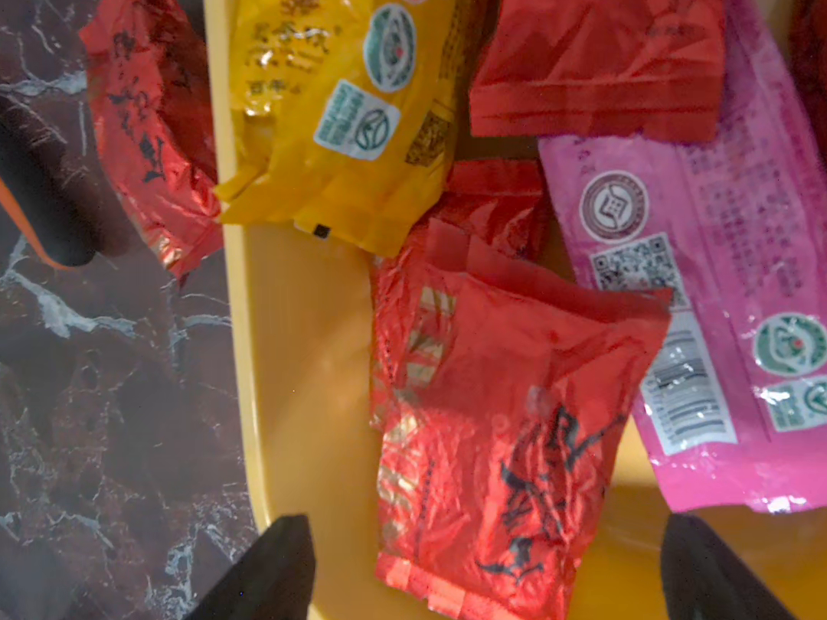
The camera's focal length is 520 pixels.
A person stands across from the camera looking straight at it. To that person, is the pink sachet @ (769, 419) on the right or left side of the red sachet @ (530, 355)?
Left.
Which way would a fan aimed from the pink sachet @ (769, 419) at the red sachet @ (530, 355) push the air, left or right as seen by the camera?
Left.
